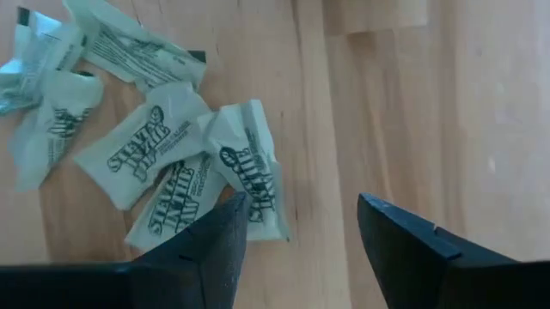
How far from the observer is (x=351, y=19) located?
0.12 metres

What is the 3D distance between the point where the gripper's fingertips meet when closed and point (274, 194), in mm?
13

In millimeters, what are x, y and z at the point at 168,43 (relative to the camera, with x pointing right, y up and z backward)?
(-43, 44, -109)

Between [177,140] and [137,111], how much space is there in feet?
0.07

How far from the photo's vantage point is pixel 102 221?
0.396 feet

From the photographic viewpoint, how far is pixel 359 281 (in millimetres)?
121

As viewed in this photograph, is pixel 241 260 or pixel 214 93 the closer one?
pixel 241 260

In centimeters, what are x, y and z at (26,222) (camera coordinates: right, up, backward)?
(-11.1, -3.0, -12.1)

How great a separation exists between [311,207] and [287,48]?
0.224ft

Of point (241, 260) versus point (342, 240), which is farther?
point (342, 240)

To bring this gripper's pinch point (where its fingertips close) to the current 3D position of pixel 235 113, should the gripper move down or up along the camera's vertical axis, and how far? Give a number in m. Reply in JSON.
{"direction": "up", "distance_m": 0.034}

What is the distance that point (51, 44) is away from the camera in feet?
0.37

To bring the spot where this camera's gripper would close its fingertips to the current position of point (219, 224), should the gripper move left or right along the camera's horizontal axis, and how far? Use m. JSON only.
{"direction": "left", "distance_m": 0.027}

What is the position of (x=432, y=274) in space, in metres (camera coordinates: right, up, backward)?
(0.035, -0.027, -0.063)

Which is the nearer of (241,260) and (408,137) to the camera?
(241,260)

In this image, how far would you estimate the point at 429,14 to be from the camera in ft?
0.38

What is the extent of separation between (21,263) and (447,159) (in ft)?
0.63

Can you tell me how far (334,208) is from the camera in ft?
0.39

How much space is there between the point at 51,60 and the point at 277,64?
91mm

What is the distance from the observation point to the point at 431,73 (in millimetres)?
117

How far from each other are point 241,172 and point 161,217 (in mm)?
39

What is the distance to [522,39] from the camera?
11.6 cm

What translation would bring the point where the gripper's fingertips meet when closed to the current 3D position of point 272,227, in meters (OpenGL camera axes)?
(-0.013, -0.011, -0.006)

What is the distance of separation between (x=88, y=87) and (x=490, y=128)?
167 mm

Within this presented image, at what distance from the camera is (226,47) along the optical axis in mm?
117
